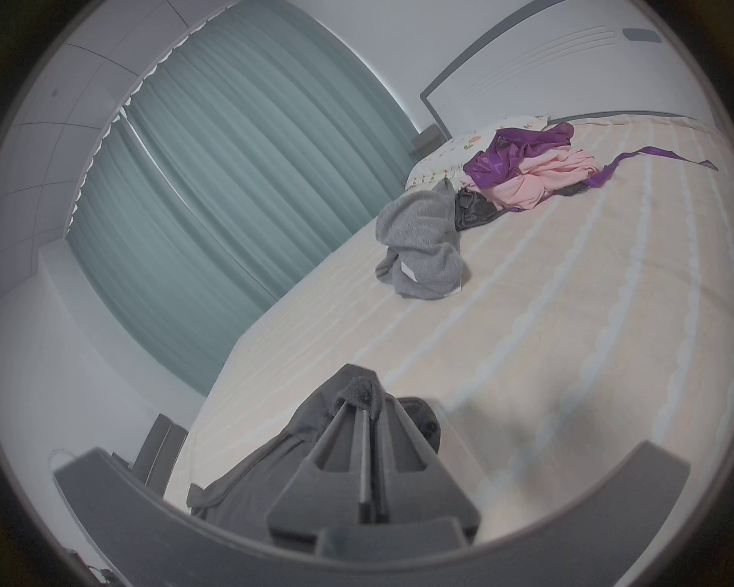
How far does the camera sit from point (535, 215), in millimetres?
Looks like 248mm.

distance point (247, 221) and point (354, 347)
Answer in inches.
About 54.6in, straight-line.

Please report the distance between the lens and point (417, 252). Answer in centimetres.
It's roughly 28.3cm from the lens.

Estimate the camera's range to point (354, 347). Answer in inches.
Point (354, 347) sits about 12.4in away.

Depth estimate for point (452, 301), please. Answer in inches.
Depth: 9.9in.

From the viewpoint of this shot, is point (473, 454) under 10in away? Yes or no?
yes

